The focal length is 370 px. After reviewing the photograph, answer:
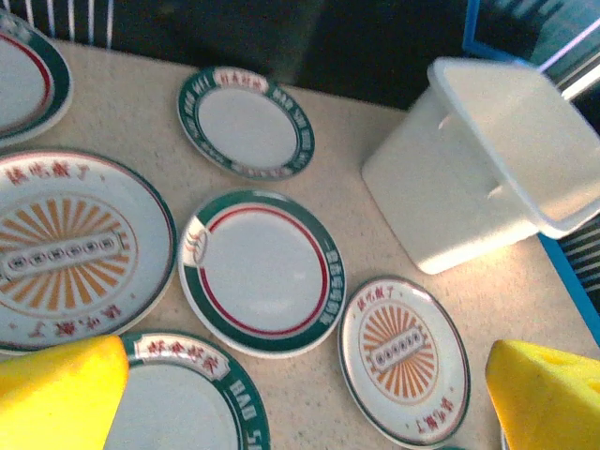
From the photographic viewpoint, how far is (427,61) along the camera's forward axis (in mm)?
584

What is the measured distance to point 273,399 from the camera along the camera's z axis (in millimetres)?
327

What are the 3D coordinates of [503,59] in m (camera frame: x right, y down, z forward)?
(0.351, -0.284, 0.622)

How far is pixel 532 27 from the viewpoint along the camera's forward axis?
0.575 metres

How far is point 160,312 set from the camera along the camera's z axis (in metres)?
0.318

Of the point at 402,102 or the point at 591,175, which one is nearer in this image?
the point at 591,175

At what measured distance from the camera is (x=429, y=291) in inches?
19.05

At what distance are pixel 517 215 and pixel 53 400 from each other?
1.290ft

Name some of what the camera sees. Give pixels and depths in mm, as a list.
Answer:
- round flat plates [262,271]: 379 mm

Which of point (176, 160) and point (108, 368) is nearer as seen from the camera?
point (108, 368)

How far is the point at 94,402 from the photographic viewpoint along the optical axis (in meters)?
0.081

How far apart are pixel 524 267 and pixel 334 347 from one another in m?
0.423

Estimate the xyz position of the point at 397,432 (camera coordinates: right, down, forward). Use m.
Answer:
(0.097, 0.207, 0.359)

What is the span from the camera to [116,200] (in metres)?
0.338

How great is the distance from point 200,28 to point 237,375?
0.394 metres

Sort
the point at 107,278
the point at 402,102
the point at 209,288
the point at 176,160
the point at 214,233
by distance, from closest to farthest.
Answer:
the point at 107,278 < the point at 209,288 < the point at 214,233 < the point at 176,160 < the point at 402,102

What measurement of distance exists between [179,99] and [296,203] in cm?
18.0

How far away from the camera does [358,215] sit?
1.605 ft
